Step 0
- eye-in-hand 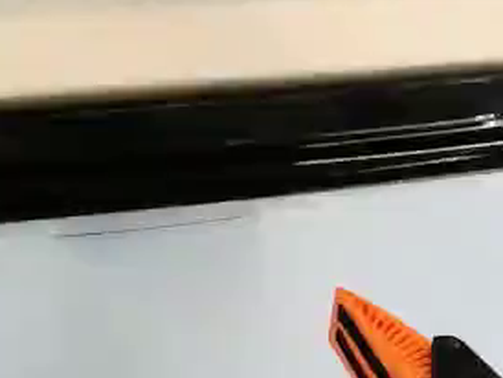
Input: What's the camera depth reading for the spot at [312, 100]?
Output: 0.18 m.
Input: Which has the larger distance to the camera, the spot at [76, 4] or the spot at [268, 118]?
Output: It's the spot at [268, 118].
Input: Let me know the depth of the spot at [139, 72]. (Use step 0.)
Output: Estimated at 0.15 m.
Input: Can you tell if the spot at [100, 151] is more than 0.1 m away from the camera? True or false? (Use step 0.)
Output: true
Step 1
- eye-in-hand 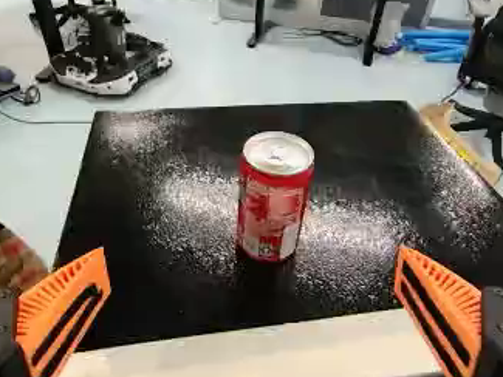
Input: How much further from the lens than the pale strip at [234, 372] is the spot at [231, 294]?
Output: About 0.05 m.
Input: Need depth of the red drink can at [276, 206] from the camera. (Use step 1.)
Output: About 0.29 m.
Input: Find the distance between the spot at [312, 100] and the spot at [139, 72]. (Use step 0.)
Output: roughly 0.07 m
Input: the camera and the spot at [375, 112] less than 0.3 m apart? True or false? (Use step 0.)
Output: true
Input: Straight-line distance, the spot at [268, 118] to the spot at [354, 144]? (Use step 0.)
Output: Straight line: 0.04 m.
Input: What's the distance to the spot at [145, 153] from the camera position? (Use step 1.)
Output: Maybe 0.44 m.
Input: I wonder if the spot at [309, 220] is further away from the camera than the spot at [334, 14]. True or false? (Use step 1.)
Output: false
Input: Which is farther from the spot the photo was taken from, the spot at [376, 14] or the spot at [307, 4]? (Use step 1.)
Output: The spot at [307, 4].
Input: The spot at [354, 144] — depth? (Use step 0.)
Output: Approximately 0.18 m.
